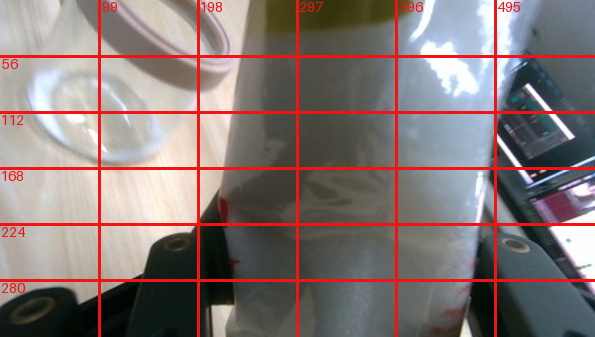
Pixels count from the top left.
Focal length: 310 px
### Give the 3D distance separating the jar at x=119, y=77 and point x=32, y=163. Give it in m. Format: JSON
{"estimate_m": 0.066}

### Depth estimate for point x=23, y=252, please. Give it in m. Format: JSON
{"estimate_m": 0.134}

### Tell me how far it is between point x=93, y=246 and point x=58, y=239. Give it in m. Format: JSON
{"estimate_m": 0.015}

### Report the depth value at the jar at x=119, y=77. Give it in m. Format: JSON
{"estimate_m": 0.146}

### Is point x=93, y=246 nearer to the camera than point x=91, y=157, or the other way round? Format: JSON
{"estimate": "point x=93, y=246"}

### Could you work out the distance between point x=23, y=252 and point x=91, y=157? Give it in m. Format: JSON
{"estimate_m": 0.063}

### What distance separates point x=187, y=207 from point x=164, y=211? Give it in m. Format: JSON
{"estimate_m": 0.017}

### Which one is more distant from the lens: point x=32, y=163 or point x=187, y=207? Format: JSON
{"estimate": "point x=187, y=207"}

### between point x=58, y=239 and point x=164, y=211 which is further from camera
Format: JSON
{"estimate": "point x=164, y=211"}

